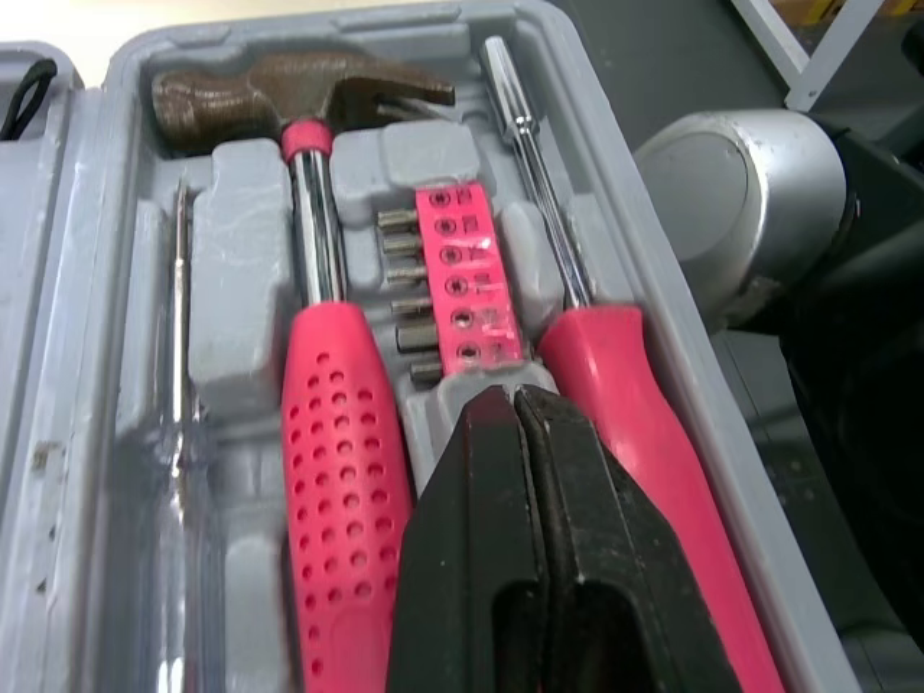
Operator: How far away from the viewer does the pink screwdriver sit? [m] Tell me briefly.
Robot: It's about 0.098 meters away.
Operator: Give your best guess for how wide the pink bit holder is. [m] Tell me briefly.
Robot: It measures about 0.016 meters.
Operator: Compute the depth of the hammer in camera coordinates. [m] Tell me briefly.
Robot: Its depth is about 0.101 meters.
